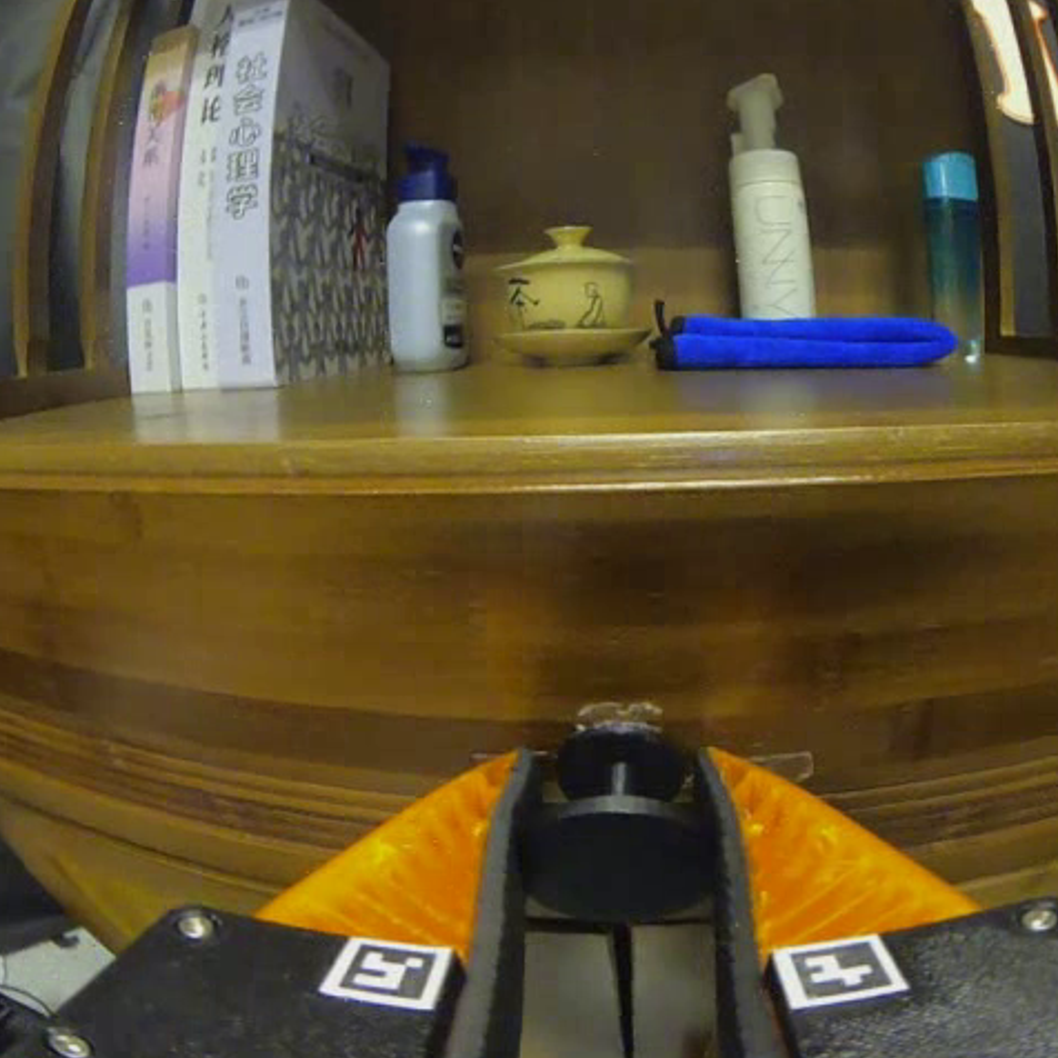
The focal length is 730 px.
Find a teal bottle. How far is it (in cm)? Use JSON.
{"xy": [952, 241], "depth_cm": 37.8}
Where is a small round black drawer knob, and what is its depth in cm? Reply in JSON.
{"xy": [619, 847], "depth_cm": 11.1}
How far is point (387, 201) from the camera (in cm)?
46.0
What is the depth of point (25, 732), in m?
0.157
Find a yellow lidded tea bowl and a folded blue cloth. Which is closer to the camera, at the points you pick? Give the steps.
Yellow lidded tea bowl: at (567, 292), depth ≈ 36.0 cm
Folded blue cloth: at (810, 341), depth ≈ 31.6 cm
Compare the depths: 31.6 < 36.0
Closer to the camera: folded blue cloth
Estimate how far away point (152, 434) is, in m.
0.166
